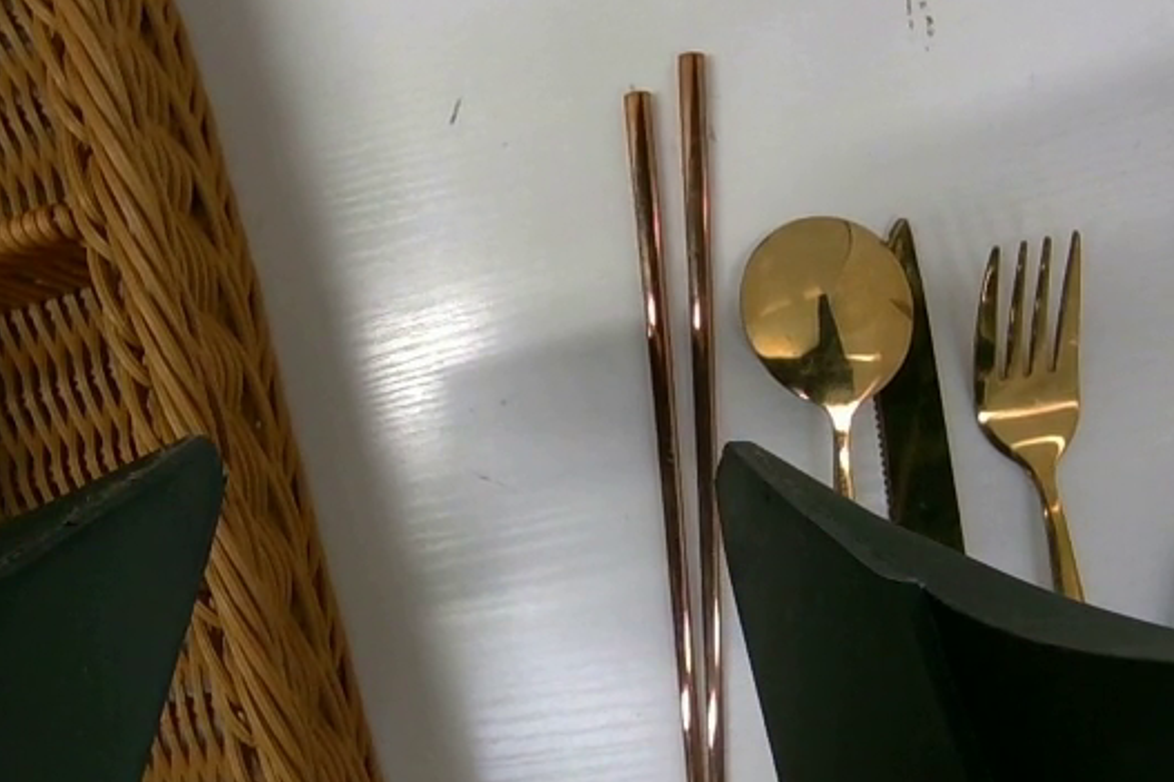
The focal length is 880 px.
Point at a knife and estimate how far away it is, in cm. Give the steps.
Position in the image: (916, 464)
Endpoints: (878, 393), (938, 384)
Size in pixels = √((938 − 878)² + (393 − 384)²) = 61 px
Real size ≈ 1.4 cm
Distance = focal length × real size / size in pixels = 880 × 1.4 / 61 = 20.2 cm
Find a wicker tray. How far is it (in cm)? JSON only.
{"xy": [16, 299], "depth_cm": 23.5}
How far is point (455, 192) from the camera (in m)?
0.232
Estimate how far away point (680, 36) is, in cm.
22.1
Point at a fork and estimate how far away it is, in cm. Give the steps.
Position in the image: (1025, 382)
Endpoints: (979, 417), (1077, 416)
Size in pixels = √((1077 − 979)² + (417 − 416)²) = 98 px
Real size ≈ 2.2 cm
Distance = focal length × real size / size in pixels = 880 × 2.2 / 98 = 19.8 cm
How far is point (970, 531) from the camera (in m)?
0.216
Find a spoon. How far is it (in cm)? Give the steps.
Position in the image: (827, 304)
Endpoints: (783, 382), (911, 305)
Size in pixels = √((911 − 783)² + (382 − 305)²) = 149 px
Real size ≈ 3.6 cm
Distance = focal length × real size / size in pixels = 880 × 3.6 / 149 = 21.3 cm
